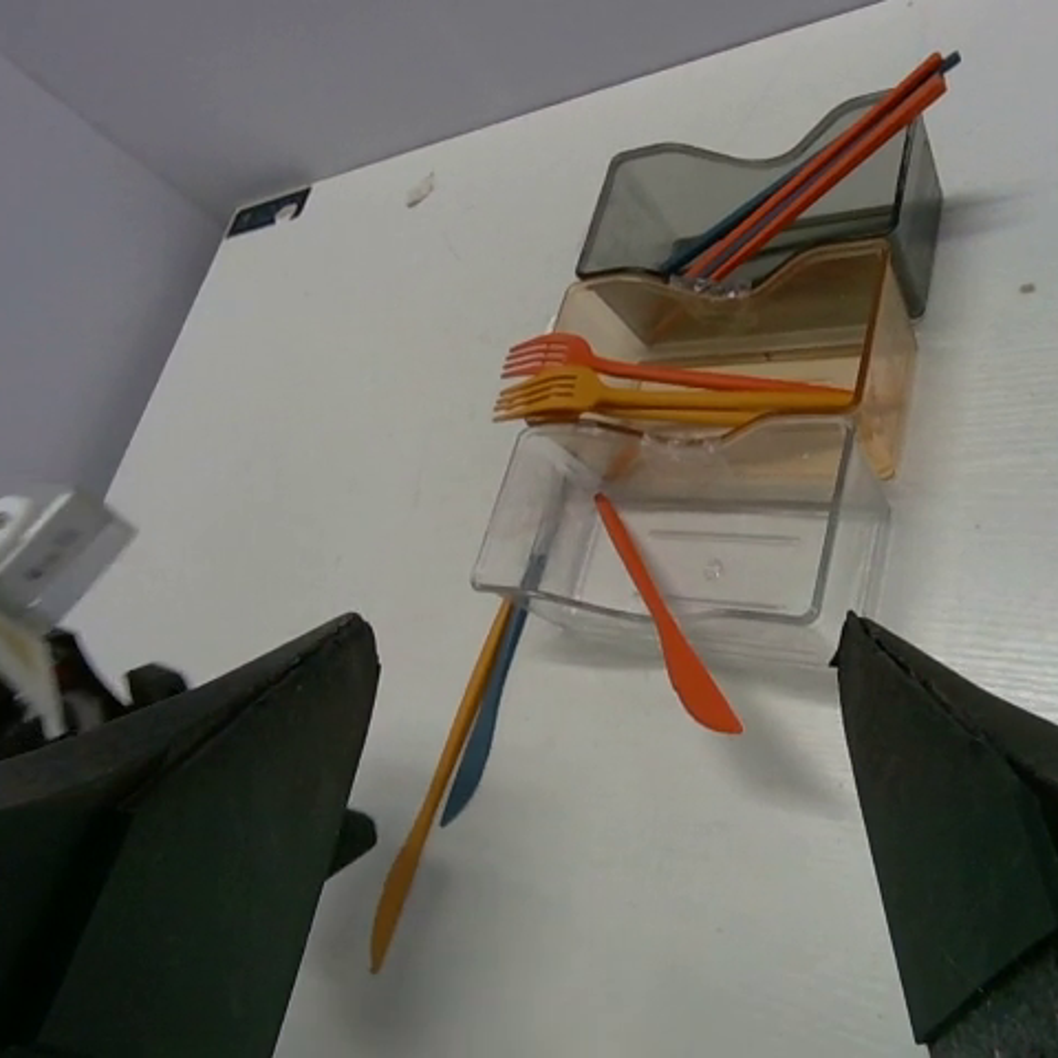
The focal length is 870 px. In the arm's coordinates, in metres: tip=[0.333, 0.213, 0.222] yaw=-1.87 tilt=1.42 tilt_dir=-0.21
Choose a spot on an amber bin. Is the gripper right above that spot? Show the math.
Amber bin: pixel (818, 331)
Going straight down, the gripper lands at: (910, 837)
Offset right in the picture ~ -0.007 m
Offset up in the picture ~ 0.225 m
Picture right, in the arm's axes = (cos(yaw), sin(yaw)) = (cos(-1.87), sin(-1.87)) = (-0.295, -0.956)
Picture up, in the arm's axes = (-sin(yaw), cos(yaw)) = (0.956, -0.295)
Move = offset right * picture right + offset up * picture up = -0.007 * (-0.295, -0.956) + 0.225 * (0.956, -0.295) = (0.217, -0.060) m
Target = tip + move = (0.333, 0.213) + (0.217, -0.060) = (0.550, 0.153) m
Distance to move = sqrt(0.217**2 + (-0.060)**2) = 0.225 m
Lined up (within 0.02 m)? 0.225 >= 0.02, so no
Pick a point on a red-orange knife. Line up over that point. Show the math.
Red-orange knife: pixel (668, 624)
Going straight down, the gripper lands at: (910, 837)
Offset right in the picture ~ -0.069 m
Offset up in the picture ~ 0.076 m
Picture right, in the arm's axes = (cos(yaw), sin(yaw)) = (cos(-1.87), sin(-1.87)) = (-0.295, -0.956)
Picture up, in the arm's axes = (-sin(yaw), cos(yaw)) = (0.956, -0.295)
Move = offset right * picture right + offset up * picture up = -0.069 * (-0.295, -0.956) + 0.076 * (0.956, -0.295) = (0.093, 0.044) m
Target = tip + move = (0.333, 0.213) + (0.093, 0.044) = (0.426, 0.257) m
Distance to move = sqrt(0.093**2 + 0.044**2) = 0.103 m
Lined up to begin with (within 0.02 m)? 0.103 >= 0.02, so no
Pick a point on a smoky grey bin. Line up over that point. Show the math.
Smoky grey bin: pixel (858, 195)
Going straight down, the gripper lands at: (910, 837)
Offset right in the picture ~ 0.028 m, ignoring height (the point only appears left of the landing spot because of the viewpoint)
Offset up in the picture ~ 0.267 m
Picture right, in the arm's axes = (cos(yaw), sin(yaw)) = (cos(-1.87), sin(-1.87)) = (-0.295, -0.956)
Picture up, in the arm's axes = (-sin(yaw), cos(yaw)) = (0.956, -0.295)
Move = offset right * picture right + offset up * picture up = 0.028 * (-0.295, -0.956) + 0.267 * (0.956, -0.295) = (0.247, -0.106) m
Target = tip + move = (0.333, 0.213) + (0.247, -0.106) = (0.580, 0.107) m
Distance to move = sqrt(0.247**2 + (-0.106)**2) = 0.269 m
Lined up to begin with (within 0.02 m)? 0.269 >= 0.02, so no
